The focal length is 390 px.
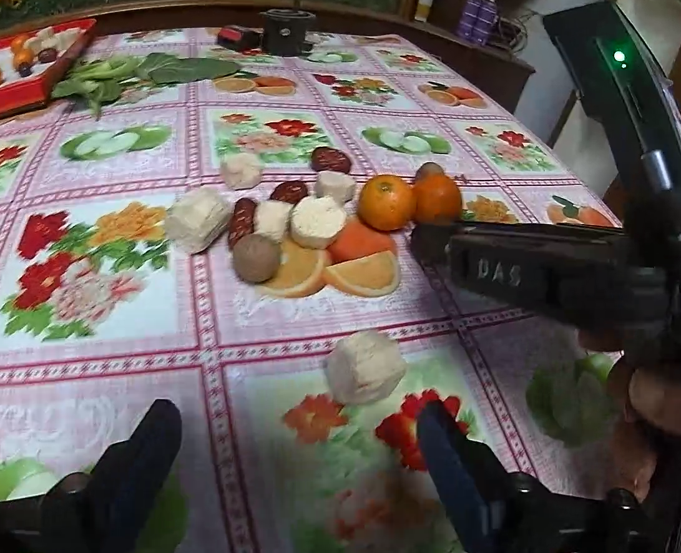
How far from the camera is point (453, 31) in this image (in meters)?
1.09

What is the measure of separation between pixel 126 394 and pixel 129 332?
25 mm

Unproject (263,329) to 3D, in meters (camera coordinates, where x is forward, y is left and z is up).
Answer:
(0.139, 0.028, -0.019)

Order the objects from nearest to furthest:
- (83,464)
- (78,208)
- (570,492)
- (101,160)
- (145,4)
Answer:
1. (83,464)
2. (570,492)
3. (78,208)
4. (101,160)
5. (145,4)

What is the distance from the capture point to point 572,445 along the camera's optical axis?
132 millimetres

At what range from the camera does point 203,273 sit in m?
0.15

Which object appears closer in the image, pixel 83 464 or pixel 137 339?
pixel 83 464

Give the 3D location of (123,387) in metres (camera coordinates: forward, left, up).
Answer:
(0.108, 0.071, -0.036)

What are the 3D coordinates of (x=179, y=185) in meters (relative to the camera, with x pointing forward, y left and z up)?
(0.185, 0.083, 0.049)

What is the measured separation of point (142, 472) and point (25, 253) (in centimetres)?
12.9

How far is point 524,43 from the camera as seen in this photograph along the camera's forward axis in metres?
1.15

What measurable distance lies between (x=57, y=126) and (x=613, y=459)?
1.298 feet

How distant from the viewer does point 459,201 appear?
194 mm

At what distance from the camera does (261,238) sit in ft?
0.48

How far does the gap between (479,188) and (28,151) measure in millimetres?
311

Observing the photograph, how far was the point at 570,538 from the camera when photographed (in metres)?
0.06

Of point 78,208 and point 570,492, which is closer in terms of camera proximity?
point 570,492

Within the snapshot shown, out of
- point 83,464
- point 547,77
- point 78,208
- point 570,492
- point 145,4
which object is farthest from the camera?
point 547,77

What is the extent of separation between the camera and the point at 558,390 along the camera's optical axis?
0.15 m

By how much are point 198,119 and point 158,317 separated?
168 millimetres

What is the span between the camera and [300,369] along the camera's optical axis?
13.1 cm

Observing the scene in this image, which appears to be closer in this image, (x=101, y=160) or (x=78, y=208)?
(x=78, y=208)

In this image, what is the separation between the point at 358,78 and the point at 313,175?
0.22 metres
